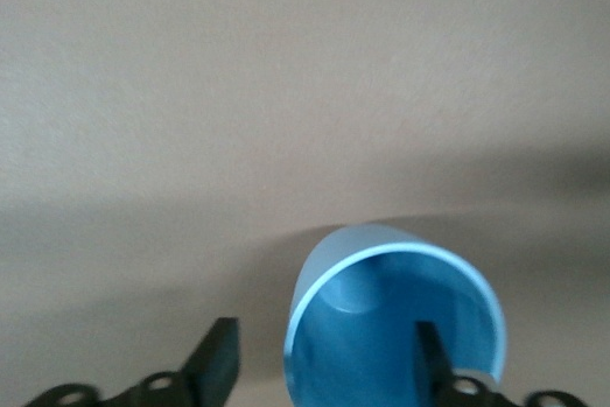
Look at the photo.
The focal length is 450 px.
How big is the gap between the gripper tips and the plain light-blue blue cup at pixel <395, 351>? 55 mm
